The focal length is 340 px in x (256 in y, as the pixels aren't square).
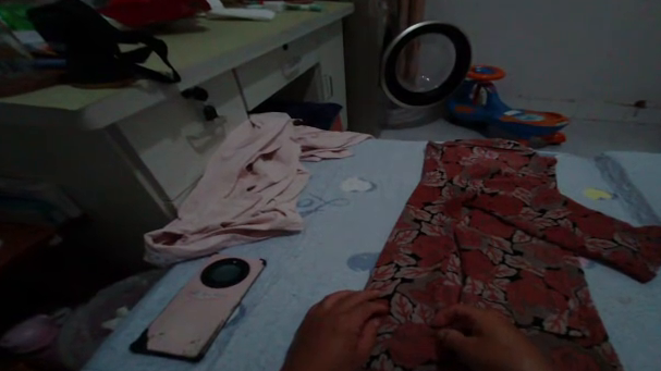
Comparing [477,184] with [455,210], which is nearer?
[455,210]

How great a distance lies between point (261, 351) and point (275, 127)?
20.95 inches

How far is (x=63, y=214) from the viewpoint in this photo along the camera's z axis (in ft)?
2.064

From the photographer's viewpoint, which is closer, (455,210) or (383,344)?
(383,344)

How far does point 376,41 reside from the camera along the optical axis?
4.709 feet

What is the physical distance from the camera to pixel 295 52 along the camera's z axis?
0.909m

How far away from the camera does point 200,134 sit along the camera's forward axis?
61.8 cm

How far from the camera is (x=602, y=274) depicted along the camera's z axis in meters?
0.404

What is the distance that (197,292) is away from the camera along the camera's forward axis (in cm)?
43.7

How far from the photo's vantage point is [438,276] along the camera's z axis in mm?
422

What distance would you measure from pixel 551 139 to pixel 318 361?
190.8 centimetres

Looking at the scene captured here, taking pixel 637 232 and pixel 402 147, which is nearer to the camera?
pixel 637 232

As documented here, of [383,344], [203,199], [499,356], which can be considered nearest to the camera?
[499,356]

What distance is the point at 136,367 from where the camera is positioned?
0.362 m

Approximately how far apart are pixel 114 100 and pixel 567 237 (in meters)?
0.632

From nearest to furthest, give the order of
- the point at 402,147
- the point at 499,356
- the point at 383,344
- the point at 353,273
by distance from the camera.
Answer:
1. the point at 499,356
2. the point at 383,344
3. the point at 353,273
4. the point at 402,147

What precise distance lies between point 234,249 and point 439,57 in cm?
163.7

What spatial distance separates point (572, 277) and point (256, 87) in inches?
29.59

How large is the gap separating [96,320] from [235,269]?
38.3 cm

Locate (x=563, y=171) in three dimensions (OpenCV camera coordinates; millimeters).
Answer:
(507, -43, 665)

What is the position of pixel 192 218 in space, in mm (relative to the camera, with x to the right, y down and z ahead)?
(-205, 71, 562)

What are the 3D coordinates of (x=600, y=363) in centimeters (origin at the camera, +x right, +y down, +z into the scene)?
(28.6, 25.2, 29.6)

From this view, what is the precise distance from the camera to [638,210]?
0.502 m
